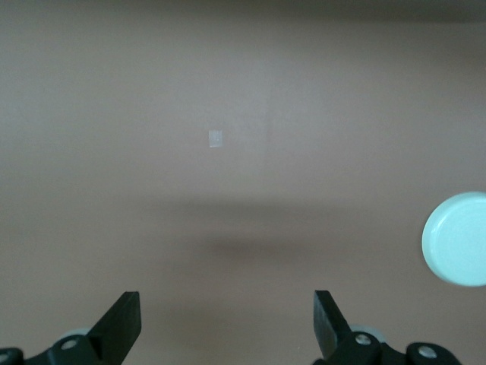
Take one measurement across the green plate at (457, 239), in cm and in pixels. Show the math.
True span ≈ 16.2 cm
Opposite edges: (453, 196), (453, 283)
Span in pixels = 283 - 196 = 87 px
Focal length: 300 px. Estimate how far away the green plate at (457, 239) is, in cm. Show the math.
Distance from the camera = focal length · true span / span in pixels = 300 · 16.2 / 87 = 55.9 cm
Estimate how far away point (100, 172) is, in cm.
54.9
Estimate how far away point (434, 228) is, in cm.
53.5
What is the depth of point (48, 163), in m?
0.549
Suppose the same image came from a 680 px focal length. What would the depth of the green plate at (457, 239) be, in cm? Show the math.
Distance from the camera = focal length · true span / span in pixels = 680 · 16.2 / 87 = 126.6 cm
